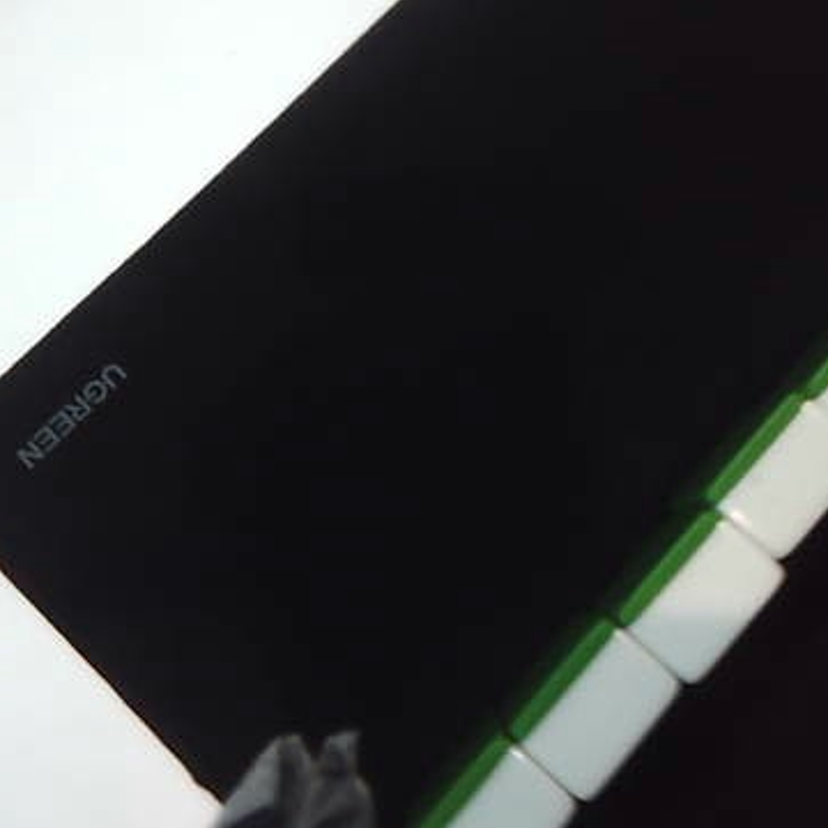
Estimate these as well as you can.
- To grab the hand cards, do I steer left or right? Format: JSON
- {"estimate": "right"}
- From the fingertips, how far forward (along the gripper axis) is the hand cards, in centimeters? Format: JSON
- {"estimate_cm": 12.4}
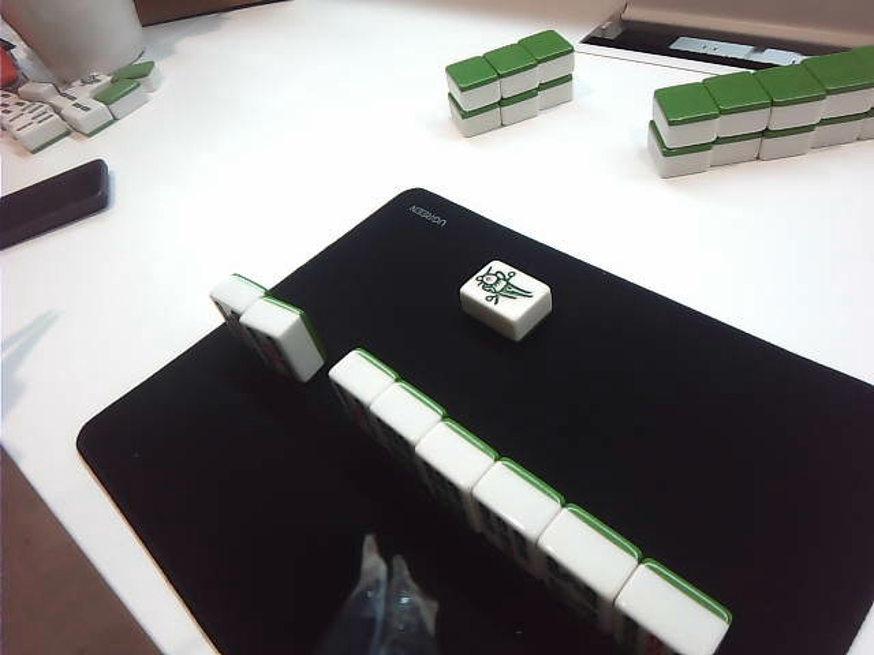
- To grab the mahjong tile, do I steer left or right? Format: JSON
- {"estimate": "right"}
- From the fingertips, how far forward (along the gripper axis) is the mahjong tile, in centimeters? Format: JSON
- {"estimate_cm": 24.5}
